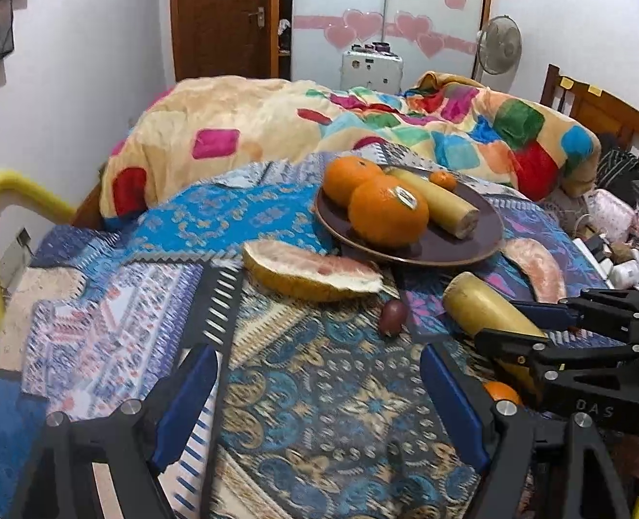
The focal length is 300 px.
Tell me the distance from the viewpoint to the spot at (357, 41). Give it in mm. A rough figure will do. The depth is 1602 millimeters.
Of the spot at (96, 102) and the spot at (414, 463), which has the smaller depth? It looks like the spot at (414, 463) is nearer.
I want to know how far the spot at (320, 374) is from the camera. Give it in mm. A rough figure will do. It's 171 millimeters away.
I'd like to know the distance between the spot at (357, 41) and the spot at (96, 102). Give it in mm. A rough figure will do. About 1660 millimeters.
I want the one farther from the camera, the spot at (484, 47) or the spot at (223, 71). I'd go with the spot at (223, 71).
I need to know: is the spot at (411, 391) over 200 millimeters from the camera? No
